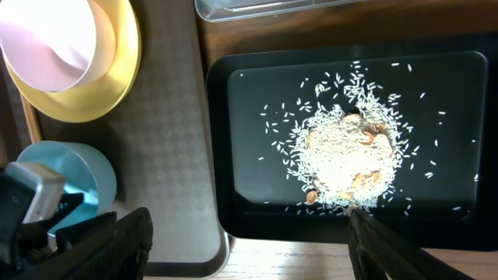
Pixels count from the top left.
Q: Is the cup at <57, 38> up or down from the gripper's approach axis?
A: up
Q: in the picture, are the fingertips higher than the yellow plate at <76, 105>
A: no
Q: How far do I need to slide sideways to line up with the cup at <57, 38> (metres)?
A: left 0.229
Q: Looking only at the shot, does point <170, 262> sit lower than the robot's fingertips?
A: yes
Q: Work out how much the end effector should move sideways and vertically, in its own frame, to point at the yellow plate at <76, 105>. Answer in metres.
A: left 0.215 / down 0.021
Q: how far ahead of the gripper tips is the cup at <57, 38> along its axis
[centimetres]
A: 25.0
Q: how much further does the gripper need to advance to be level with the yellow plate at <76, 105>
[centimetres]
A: 23.0
